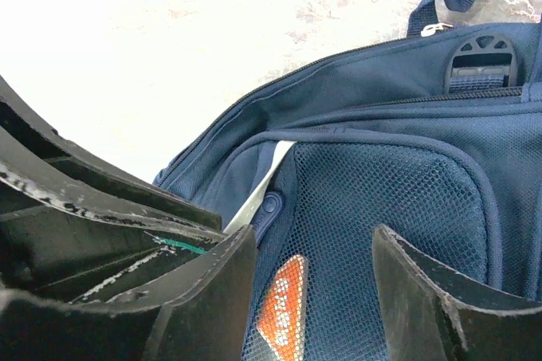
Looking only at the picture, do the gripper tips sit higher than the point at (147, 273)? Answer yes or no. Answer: yes
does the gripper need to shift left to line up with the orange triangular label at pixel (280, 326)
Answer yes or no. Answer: yes
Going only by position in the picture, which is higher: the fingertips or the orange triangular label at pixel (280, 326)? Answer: the fingertips
